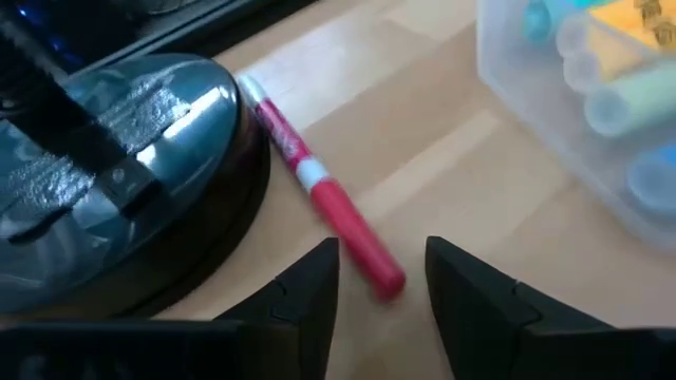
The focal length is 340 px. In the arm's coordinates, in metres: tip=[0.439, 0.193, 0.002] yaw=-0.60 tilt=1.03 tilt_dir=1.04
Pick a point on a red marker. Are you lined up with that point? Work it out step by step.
Red marker: pixel (374, 260)
Where the gripper would land if lowered vertically: (372, 252)
Offset right in the picture ~ 0.000 m
Offset up in the picture ~ -0.004 m
Picture right, in the arm's axes = (cos(yaw), sin(yaw)) = (cos(-0.60), sin(-0.60)) = (0.825, -0.565)
Picture up, in the arm's axes = (-sin(yaw), cos(yaw)) = (0.565, 0.825)
Move = offset right * picture right + offset up * picture up = 0.000 * (0.825, -0.565) + (-0.004) * (0.565, 0.825) = (-0.002, -0.003) m
Target = tip + move = (0.439, 0.193) + (-0.002, -0.003) = (0.437, 0.190) m
Distance to move = sqrt((-0.002)**2 + (-0.003)**2) = 0.004 m
Lined up (within 0.02 m)? 0.004 < 0.02, so yes
